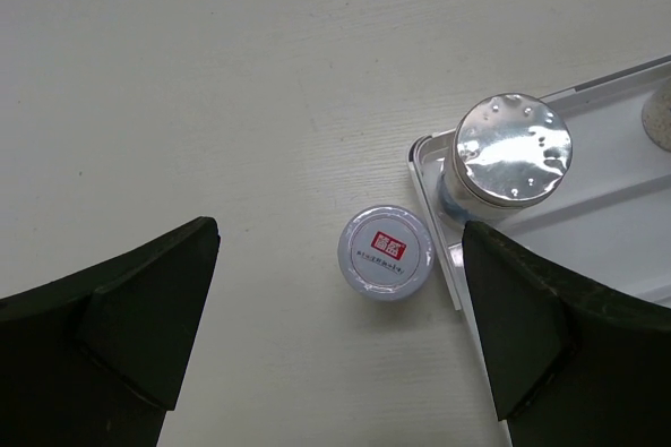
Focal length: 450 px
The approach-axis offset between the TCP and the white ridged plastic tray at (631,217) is 11.8 centimetres.
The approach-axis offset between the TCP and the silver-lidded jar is 6.7 centimetres.
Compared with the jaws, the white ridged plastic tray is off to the right.
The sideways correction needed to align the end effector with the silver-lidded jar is 8.2 centimetres to the right.
